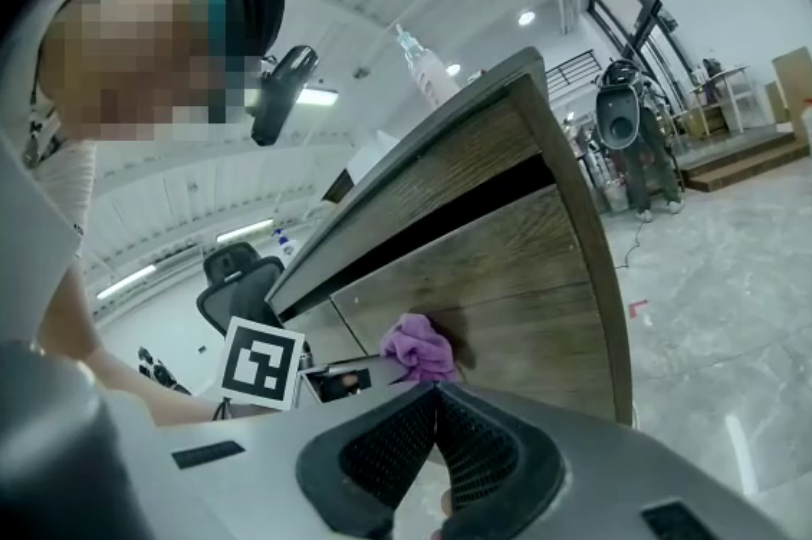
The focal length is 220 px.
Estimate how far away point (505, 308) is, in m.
0.199
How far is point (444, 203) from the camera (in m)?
0.180
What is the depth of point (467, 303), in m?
0.218
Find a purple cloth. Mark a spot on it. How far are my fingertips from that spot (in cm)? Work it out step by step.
Where the fingertips would meet: pixel (424, 380), depth ~ 10.7 cm
Purple cloth: pixel (410, 341), depth ~ 22.5 cm
Forward = object depth - fingertip depth = 22.5 - 10.7 = 11.8 cm
Right of the fingertips ~ -2.2 cm
Down from the fingertips ~ 1.4 cm
Total distance = sqrt(forward**2 + right**2 + down**2) = sqrt(11.8**2 + (-2.2)**2 + 1.4**2) = 12.1 cm
